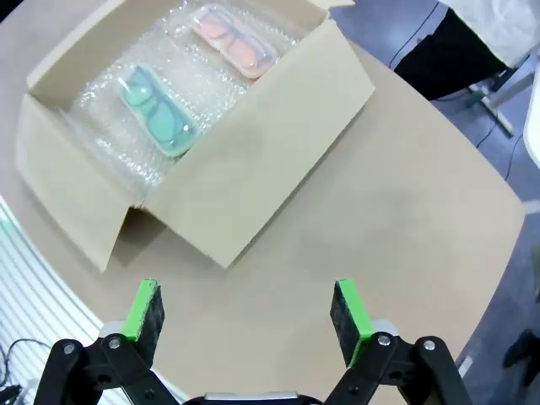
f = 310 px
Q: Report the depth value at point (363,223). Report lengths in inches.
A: About 16.1 in
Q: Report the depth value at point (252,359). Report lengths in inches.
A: About 14.5 in
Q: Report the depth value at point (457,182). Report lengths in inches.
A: About 17.2 in
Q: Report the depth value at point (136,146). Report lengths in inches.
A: About 15.5 in
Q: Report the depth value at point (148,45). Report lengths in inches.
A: About 16.6 in
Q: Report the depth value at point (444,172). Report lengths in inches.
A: About 17.2 in
